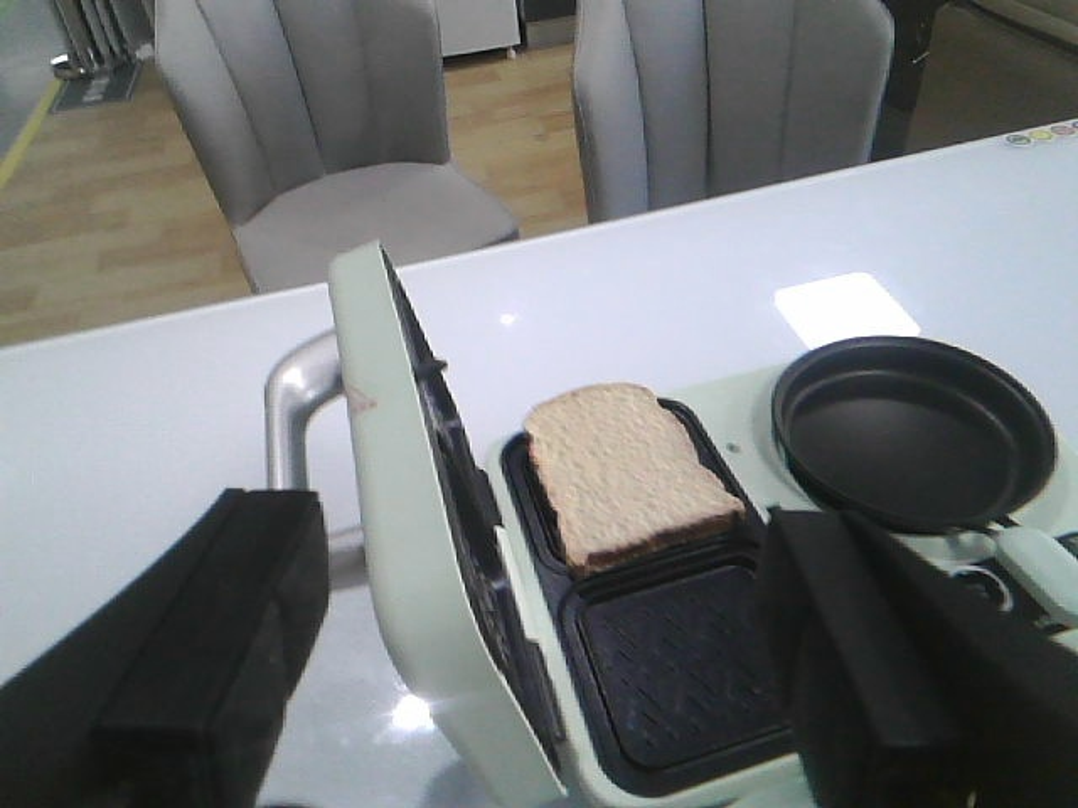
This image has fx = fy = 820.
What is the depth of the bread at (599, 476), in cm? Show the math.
True span ~ 9.6 cm
Edges: (548, 494), (692, 445)
Apparent span = sqrt((692 - 548)**2 + (494 - 445)**2) = 152 px
Distance from the camera = focal length * true span / apparent span = 820 * 9.6 / 152 = 51.8 cm
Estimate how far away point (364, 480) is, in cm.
30.4
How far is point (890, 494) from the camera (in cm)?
50.0
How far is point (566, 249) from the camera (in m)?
0.83
